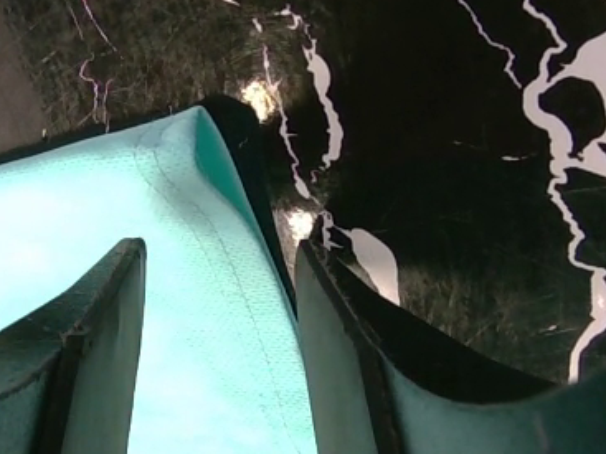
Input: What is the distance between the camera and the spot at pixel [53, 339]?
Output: Looks like 3.4 inches.
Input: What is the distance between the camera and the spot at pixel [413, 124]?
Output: Looks like 5.2 inches.
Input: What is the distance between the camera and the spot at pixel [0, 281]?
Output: Looks like 7.6 inches.
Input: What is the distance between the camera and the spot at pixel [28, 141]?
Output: Looks like 6.7 inches.
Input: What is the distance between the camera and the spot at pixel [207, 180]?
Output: Looks like 5.6 inches.
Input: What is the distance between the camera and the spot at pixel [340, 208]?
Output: Looks like 5.8 inches.
